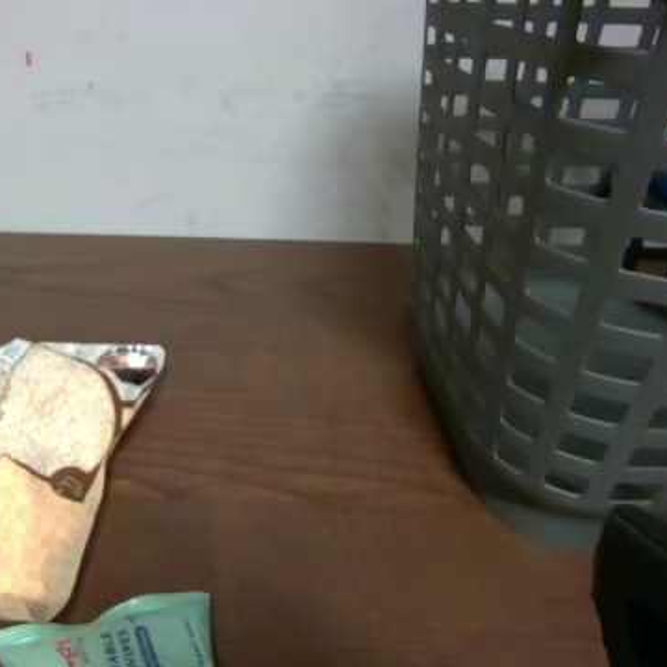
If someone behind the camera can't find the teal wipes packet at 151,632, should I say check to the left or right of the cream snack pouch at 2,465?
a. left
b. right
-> b.
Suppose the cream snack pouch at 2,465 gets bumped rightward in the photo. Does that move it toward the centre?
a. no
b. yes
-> b.
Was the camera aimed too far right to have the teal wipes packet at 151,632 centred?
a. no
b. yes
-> b.
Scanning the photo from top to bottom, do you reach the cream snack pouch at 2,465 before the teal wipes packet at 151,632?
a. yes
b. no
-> a.
